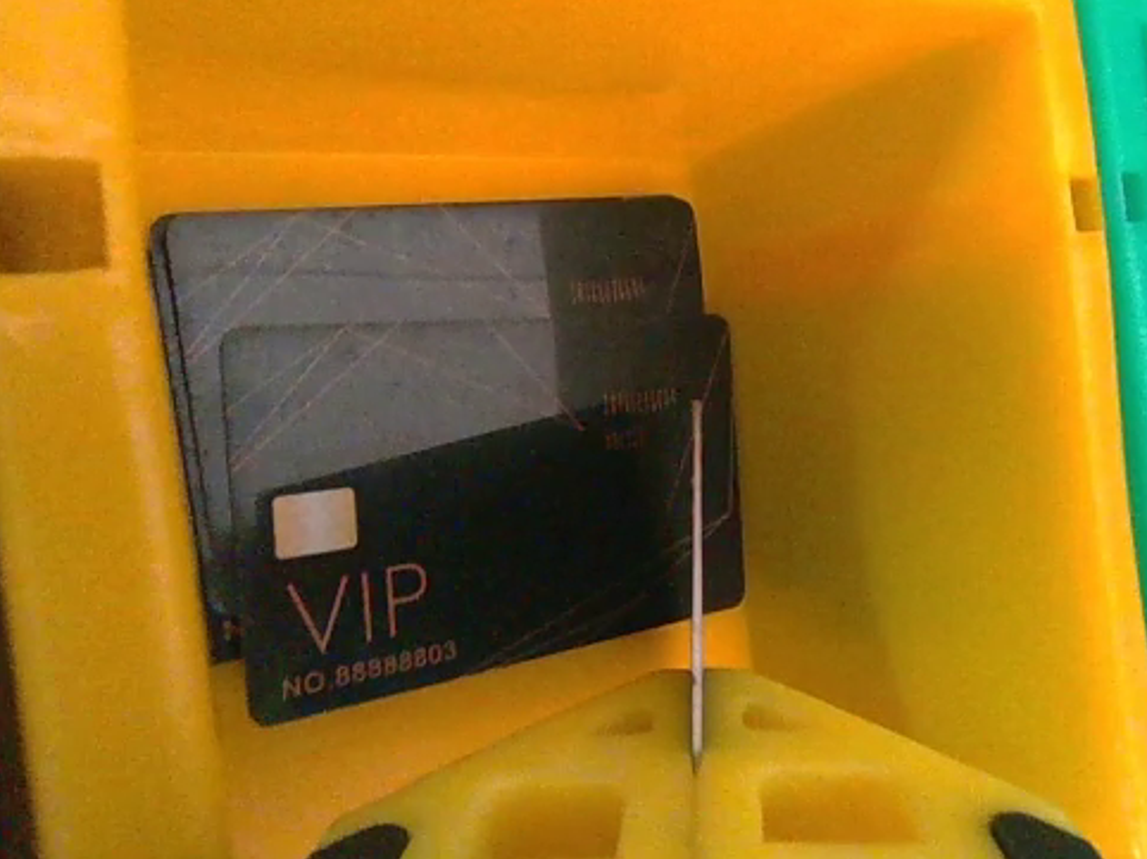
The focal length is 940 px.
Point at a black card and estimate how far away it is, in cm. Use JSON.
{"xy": [543, 529], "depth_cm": 14.7}
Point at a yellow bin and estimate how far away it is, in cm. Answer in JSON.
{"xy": [203, 5], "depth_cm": 8.6}
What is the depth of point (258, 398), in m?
0.125
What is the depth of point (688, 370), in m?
0.164
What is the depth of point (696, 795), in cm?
6.7
